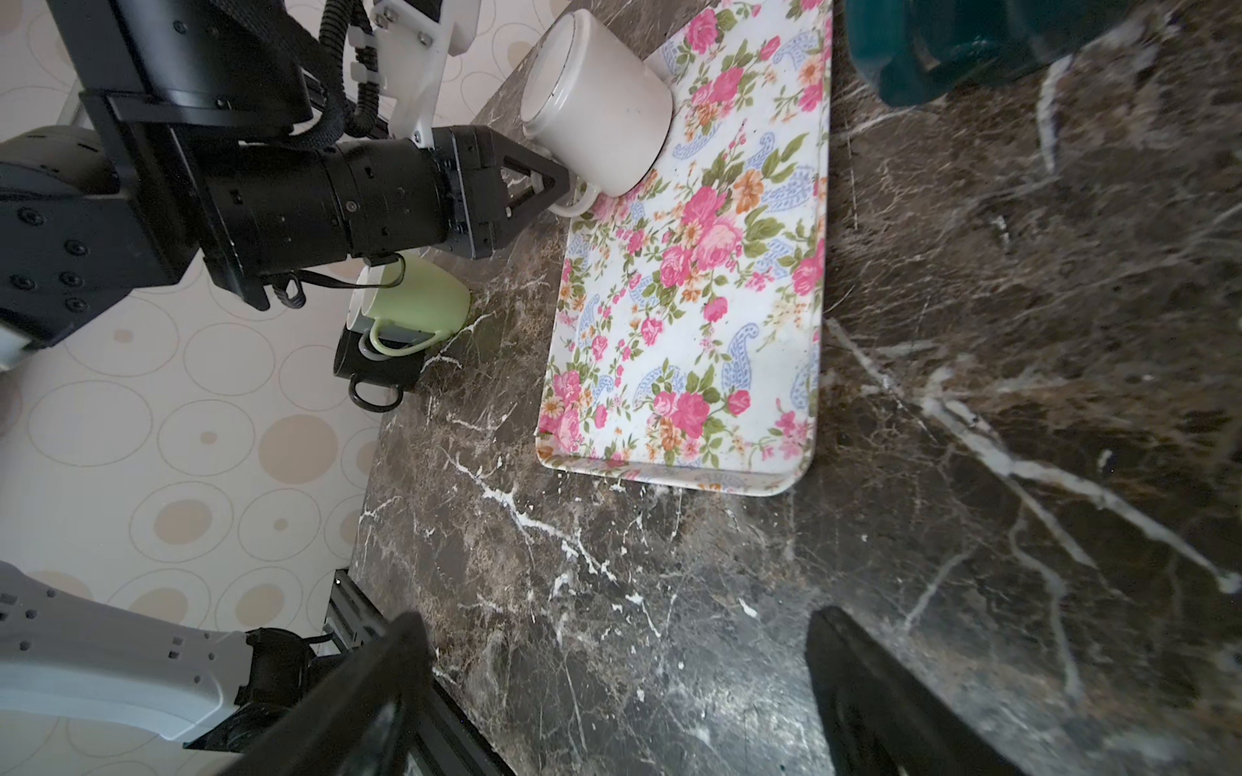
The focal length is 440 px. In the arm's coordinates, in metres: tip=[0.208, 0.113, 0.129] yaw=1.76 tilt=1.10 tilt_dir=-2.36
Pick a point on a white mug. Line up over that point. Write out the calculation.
White mug: pixel (597, 103)
Spot straight below the gripper: (842, 599)
Gap right in the picture: about -0.078 m
Gap up in the picture: about 0.270 m
Picture right, in the arm's axes = (cos(yaw), sin(yaw)) = (cos(1.76), sin(1.76)) = (-0.188, 0.982)
Picture up, in the arm's axes = (-sin(yaw), cos(yaw)) = (-0.982, -0.188)
Move = gap right * picture right + gap up * picture up = -0.078 * (-0.188, 0.982) + 0.270 * (-0.982, -0.188) = (-0.250, -0.127) m
New position = tip + move = (0.208, 0.113) + (-0.250, -0.127) = (-0.042, -0.014) m
Length of the move = sqrt((-0.250)^2 + (-0.127)^2) = 0.280 m
Lined up before the move (within 0.02 m)? 0.280 >= 0.02, so no
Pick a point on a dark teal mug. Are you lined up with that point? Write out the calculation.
Dark teal mug: pixel (946, 41)
Spot straight below the gripper: (842, 599)
Gap right in the picture: about 0.083 m
Gap up in the picture: about 0.171 m
Picture right, in the arm's axes = (cos(yaw), sin(yaw)) = (cos(1.76), sin(1.76)) = (-0.188, 0.982)
Picture up, in the arm's axes = (-sin(yaw), cos(yaw)) = (-0.982, -0.188)
Move = gap right * picture right + gap up * picture up = 0.083 * (-0.188, 0.982) + 0.171 * (-0.982, -0.188) = (-0.184, 0.049) m
New position = tip + move = (0.208, 0.113) + (-0.184, 0.049) = (0.024, 0.162) m
Length of the move = sqrt((-0.184)^2 + 0.049^2) = 0.190 m
Lined up (within 0.02 m)? 0.190 >= 0.02, so no
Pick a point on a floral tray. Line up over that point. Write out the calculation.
Floral tray: pixel (683, 359)
Spot straight below the gripper: (842, 599)
Gap right in the picture: about -0.067 m
Gap up in the picture: about 0.118 m
Picture right, in the arm's axes = (cos(yaw), sin(yaw)) = (cos(1.76), sin(1.76)) = (-0.188, 0.982)
Picture up, in the arm's axes = (-sin(yaw), cos(yaw)) = (-0.982, -0.188)
Move = gap right * picture right + gap up * picture up = -0.067 * (-0.188, 0.982) + 0.118 * (-0.982, -0.188) = (-0.103, -0.088) m
New position = tip + move = (0.208, 0.113) + (-0.103, -0.088) = (0.105, 0.025) m
Length of the move = sqrt((-0.103)^2 + (-0.088)^2) = 0.135 m
Lined up before the move (within 0.02 m)? 0.135 >= 0.02, so no
